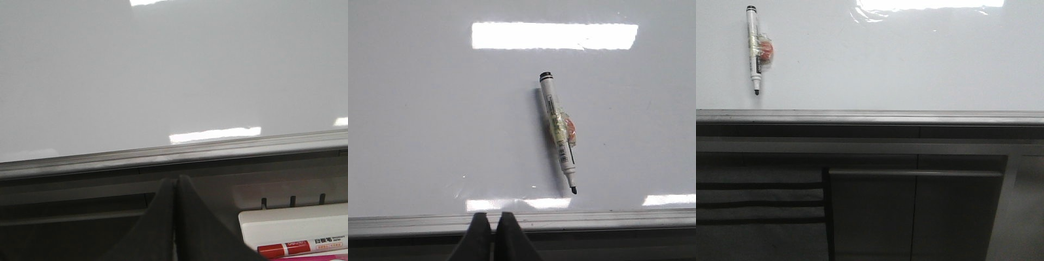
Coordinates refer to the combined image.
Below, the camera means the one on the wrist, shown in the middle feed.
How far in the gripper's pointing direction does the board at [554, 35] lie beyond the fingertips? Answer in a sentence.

Counting only the direction the gripper points, the board at [554, 35] is ahead of the jaw tips by 12.8 inches.

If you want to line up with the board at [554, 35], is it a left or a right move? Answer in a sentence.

To grasp the board at [554, 35], the jaws have to slide right.

